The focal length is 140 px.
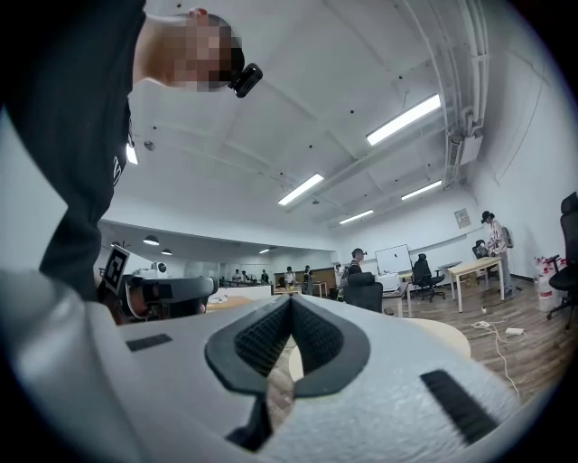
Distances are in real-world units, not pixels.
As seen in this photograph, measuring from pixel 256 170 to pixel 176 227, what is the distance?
2.376 metres

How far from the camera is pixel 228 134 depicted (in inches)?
91.16

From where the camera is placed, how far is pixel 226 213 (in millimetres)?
3384

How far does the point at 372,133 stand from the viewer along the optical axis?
59.72 inches

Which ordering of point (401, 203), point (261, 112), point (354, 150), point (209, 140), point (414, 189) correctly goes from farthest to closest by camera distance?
point (401, 203) > point (414, 189) > point (354, 150) > point (209, 140) > point (261, 112)

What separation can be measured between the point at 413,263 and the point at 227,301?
5.601 meters

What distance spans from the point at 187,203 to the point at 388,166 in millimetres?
5246

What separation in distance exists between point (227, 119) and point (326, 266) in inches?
241.85

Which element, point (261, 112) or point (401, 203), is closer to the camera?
point (261, 112)

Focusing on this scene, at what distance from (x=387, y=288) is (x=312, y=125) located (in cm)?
325.8

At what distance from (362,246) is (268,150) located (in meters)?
4.928

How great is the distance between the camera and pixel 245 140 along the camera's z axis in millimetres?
2517

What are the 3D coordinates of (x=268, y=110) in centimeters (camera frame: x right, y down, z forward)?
(-37.8, -208.6, 195.7)

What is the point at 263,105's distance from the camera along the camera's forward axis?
1.851 meters

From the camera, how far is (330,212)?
535.3 cm

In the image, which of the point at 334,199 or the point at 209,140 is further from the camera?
the point at 334,199

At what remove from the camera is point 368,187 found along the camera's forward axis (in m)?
3.941

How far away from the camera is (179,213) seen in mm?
2617

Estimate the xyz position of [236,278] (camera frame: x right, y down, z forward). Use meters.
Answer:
(-2.526, 2.327, 5.939)

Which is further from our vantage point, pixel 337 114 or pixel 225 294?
pixel 225 294

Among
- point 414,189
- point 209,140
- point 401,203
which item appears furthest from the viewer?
point 401,203

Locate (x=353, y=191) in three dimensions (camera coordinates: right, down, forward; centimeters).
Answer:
(208.0, -121.8, 414.0)

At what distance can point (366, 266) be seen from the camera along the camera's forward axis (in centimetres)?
494.8
